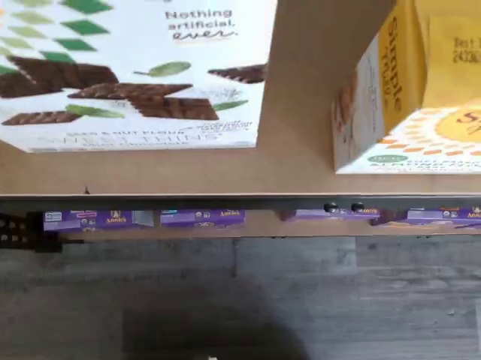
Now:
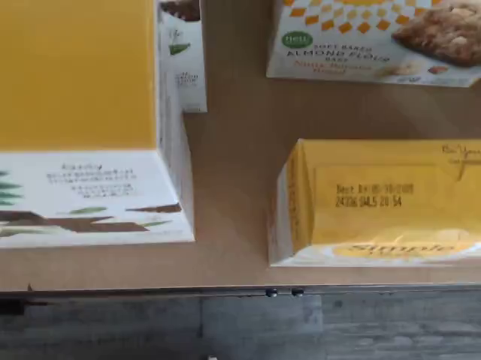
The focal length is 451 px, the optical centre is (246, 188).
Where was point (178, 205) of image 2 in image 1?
[264, 69]
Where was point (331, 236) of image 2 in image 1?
[446, 97]
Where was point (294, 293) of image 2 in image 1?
[353, 208]
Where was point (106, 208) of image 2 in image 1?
[189, 67]
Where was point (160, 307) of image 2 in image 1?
[194, 247]
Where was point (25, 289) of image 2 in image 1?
[82, 193]
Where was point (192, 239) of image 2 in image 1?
[253, 145]
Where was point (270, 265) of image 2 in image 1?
[336, 172]
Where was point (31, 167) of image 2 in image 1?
out of view
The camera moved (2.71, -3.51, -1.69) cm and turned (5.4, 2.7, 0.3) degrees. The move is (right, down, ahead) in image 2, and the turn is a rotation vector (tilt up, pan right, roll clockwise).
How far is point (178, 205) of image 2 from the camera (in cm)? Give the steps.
Match in image 1: (264, 69)
Lens distortion: small
Corrected for the turn = (264, 69) rotated by (-5.4, -2.7, -0.3) degrees = (242, 114)
Disparity in y = 114 - 205 = -91 px
Pixels from centre = 114 - 188 = -74 px
Depth = (focal length * move down - pixels from centre * move ahead) / disparity = (451 * (-3.51) - (-74) * (-1.69)) / (-91) = (-1583.01 - 125.06) / (-91) = -1708.07 / (-91) = 18.8 cm
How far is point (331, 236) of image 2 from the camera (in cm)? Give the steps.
Match in image 1: (446, 97)
Lens distortion: small
Corrected for the turn = (446, 97) rotated by (-5.4, -2.7, -0.3) degrees = (418, 141)
Disparity in y = 141 - 236 = -95 px
Pixels from centre = 141 - 188 = -47 px
Depth = (focal length * move down - pixels from centre * move ahead) / disparity = (451 * (-3.51) - (-47) * (-1.69)) / (-95) = (-1583.01 - 79.43) / (-95) = -1662.44 / (-95) = 17.5 cm
